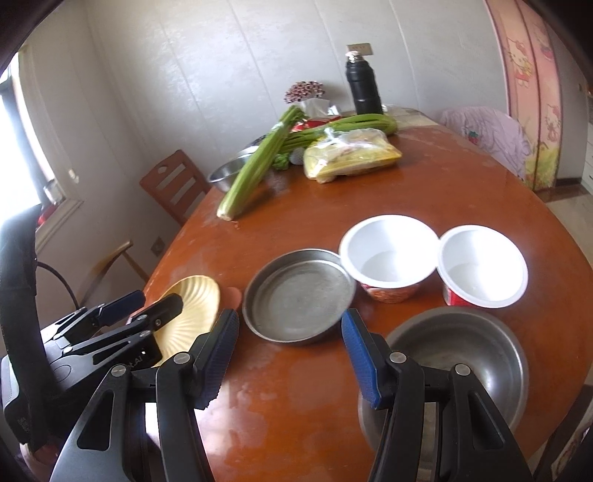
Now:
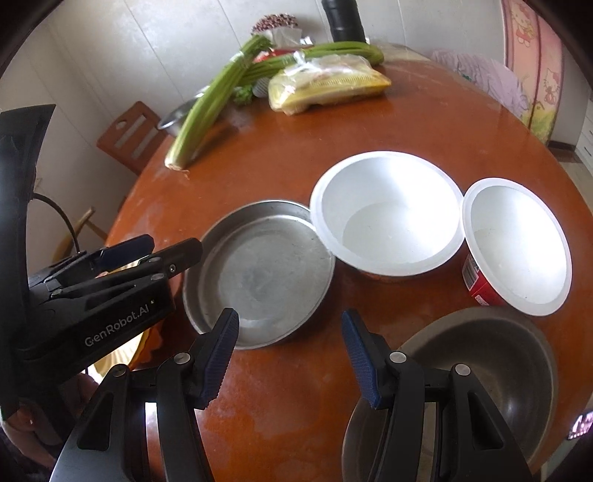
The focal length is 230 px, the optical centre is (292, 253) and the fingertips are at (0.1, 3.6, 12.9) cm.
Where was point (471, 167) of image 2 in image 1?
[460, 220]
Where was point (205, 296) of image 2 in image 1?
[258, 313]
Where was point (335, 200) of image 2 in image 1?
[357, 248]
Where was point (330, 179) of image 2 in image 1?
[353, 234]
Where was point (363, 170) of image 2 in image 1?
[376, 228]
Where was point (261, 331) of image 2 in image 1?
[302, 335]
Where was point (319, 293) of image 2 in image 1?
[343, 310]
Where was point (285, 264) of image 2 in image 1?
[320, 293]
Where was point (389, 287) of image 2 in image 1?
[393, 306]
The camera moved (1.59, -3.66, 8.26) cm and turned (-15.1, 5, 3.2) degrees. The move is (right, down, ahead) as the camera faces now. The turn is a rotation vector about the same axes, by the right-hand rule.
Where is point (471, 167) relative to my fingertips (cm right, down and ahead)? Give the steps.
Same point in image 1: (460, 220)
Lens distortion: too large to triangulate
Estimated depth ≈ 19.1 cm
Right of the camera ≈ 20.8 cm
Down from the camera ≈ -10.0 cm
From the fingertips = (right, down, depth) - fingertips = (20.8, -10.0, 19.1) - (0.1, 3.6, 12.9) = (20.7, -13.6, 6.2) cm
Would closing now pinch that exact spot? no
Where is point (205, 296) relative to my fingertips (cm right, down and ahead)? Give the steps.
Same point in image 1: (258, 313)
Lens distortion: small
With the camera's turn undone = (258, 313) rotated by (15.1, -5, -3.2) degrees = (240, 254)
Disparity in y = 254 - 296 = -42 px
Pixels from centre = 254 - 253 = 1 px
Depth = (focal length * move down - pixels from centre * move ahead) / disparity = (230 * (-3.66) - 1 * 8.26) / (-42) = (-841.8 - 8.26) / (-42) = -850.06 / (-42) = 20.2 cm
Right of the camera ≈ -8.2 cm
Down from the camera ≈ 4.0 cm
From the fingertips = (right, down, depth) - fingertips = (-8.2, 4.0, 20.2) - (0.1, 3.6, 12.9) = (-8.3, 0.4, 7.3) cm
Would closing now pinch that exact spot? no
